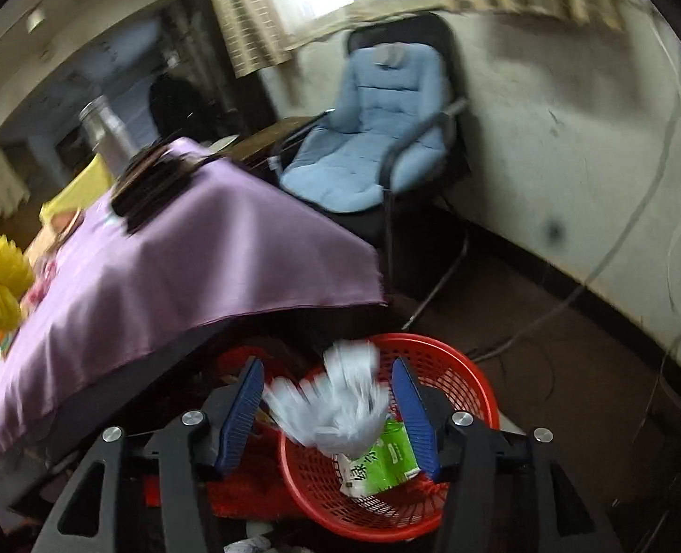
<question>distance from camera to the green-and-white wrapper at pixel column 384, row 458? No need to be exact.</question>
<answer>Approximately 26 centimeters.</answer>
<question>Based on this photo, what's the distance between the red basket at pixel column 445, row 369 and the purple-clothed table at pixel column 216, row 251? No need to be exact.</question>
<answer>Just about 25 centimeters.</answer>
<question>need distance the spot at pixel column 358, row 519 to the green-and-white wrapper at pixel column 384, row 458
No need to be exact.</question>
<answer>About 8 centimeters, straight-line.</answer>
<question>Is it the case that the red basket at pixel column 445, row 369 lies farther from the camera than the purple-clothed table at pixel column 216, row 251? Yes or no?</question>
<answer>Yes.</answer>
